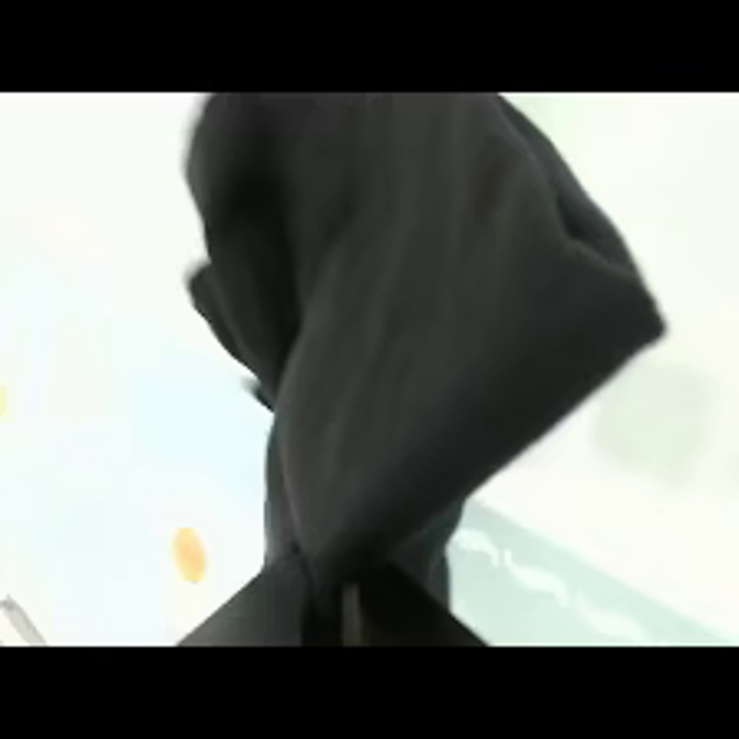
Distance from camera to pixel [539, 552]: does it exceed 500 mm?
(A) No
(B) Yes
(A)

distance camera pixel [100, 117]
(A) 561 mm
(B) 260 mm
(A)

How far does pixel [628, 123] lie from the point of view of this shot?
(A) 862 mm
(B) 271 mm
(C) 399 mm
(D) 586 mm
(B)

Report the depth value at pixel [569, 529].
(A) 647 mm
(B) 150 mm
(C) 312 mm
(C)

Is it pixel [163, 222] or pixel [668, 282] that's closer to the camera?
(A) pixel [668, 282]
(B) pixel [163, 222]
(A)

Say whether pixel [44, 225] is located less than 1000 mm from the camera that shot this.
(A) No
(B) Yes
(B)

